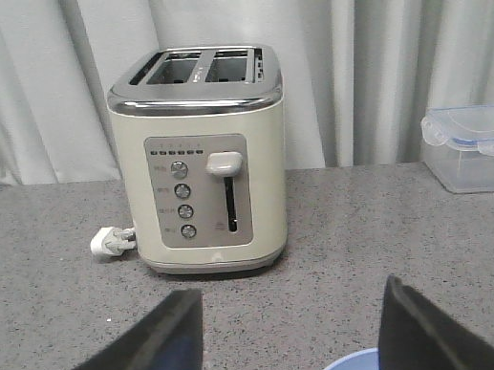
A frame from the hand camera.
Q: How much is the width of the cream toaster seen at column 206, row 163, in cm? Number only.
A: 14
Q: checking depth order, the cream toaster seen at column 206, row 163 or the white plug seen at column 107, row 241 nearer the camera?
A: cream toaster
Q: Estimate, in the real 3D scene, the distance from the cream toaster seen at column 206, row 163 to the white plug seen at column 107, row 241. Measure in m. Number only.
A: 0.17
